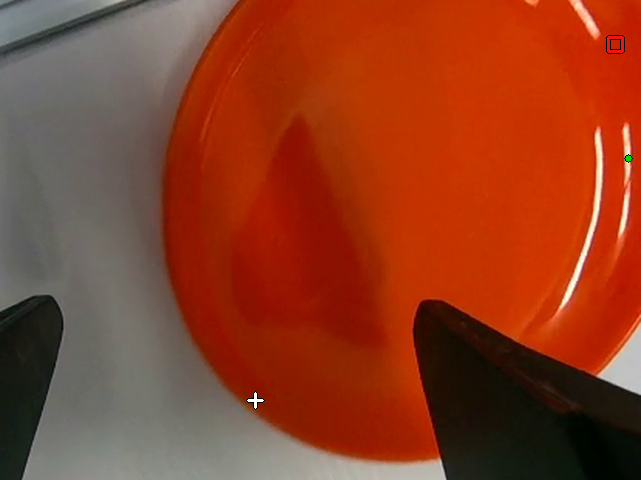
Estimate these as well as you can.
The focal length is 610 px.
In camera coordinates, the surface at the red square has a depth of 17.1 cm.
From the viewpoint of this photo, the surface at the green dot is 18.6 cm away.
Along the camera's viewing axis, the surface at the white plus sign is 16.2 cm out.
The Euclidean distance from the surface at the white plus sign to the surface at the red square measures 13.8 cm.
